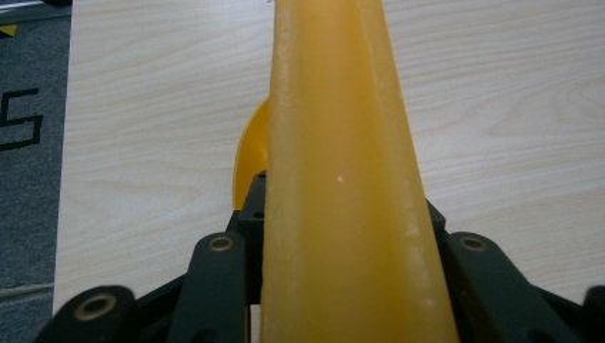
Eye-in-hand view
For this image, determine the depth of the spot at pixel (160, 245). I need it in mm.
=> ~182 mm
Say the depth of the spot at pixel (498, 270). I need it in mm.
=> ~66 mm
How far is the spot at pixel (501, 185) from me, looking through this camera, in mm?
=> ~208 mm
